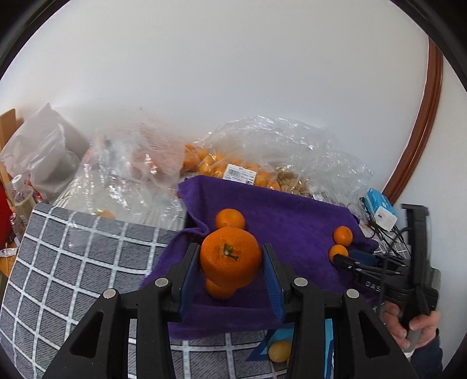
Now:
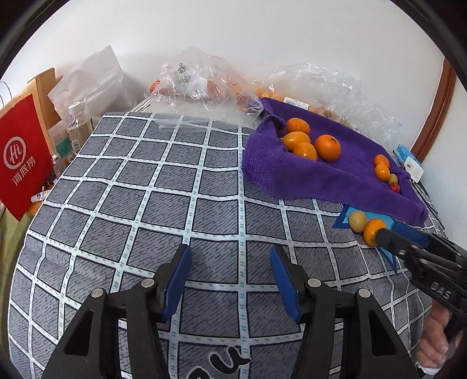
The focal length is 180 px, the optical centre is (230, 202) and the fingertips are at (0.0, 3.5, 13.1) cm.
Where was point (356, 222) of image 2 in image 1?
[275, 357]
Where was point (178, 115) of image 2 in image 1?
[93, 218]
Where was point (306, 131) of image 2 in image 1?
[238, 227]
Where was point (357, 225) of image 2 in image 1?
[276, 359]
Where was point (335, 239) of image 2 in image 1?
[245, 373]
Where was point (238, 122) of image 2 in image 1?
[156, 224]
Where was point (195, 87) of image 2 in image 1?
[120, 166]
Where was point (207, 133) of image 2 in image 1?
[119, 246]
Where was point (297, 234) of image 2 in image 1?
[199, 374]
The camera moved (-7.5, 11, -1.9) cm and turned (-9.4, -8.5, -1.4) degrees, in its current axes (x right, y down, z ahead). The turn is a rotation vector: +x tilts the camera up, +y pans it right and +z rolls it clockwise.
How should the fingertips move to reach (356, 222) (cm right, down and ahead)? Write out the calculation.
Match in image 1: (275, 357)
Lens distortion: too large to triangulate
Depth by eye: about 15.7 cm
Right of the camera: about 13.5 cm
Down from the camera: about 2.2 cm
From the fingertips = (right, down, depth) - fingertips = (13.5, 2.2, 15.7) - (0.0, 3.5, 13.1) = (13.5, -1.3, 2.6) cm
Between the fingers? no
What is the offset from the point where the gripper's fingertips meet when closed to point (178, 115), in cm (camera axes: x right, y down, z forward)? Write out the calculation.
Match in image 1: (93, 218)
Lens distortion: too large to triangulate
Depth by eye: about 23.0 cm
Right of the camera: about -7.5 cm
Down from the camera: about -12.5 cm
From the fingertips = (right, down, depth) - fingertips = (-7.5, -12.5, 23.0) - (0.0, 3.5, 13.1) = (-7.5, -16.0, 9.9) cm
Between the fingers? no
